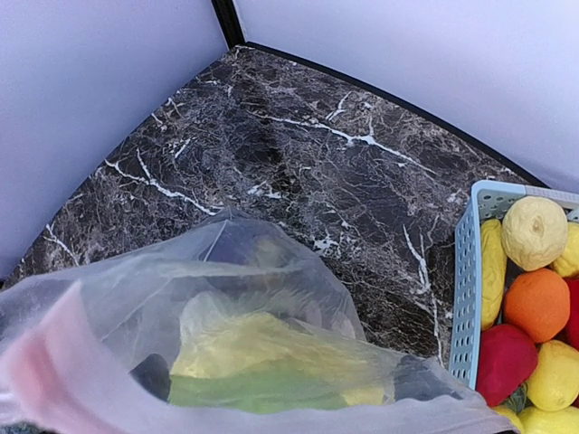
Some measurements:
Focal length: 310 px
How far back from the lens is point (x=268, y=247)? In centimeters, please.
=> 34.2
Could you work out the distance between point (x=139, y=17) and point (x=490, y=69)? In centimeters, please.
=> 54.1
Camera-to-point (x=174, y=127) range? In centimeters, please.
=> 47.9
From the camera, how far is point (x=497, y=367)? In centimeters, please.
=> 19.1
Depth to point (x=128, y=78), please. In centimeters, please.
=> 46.6
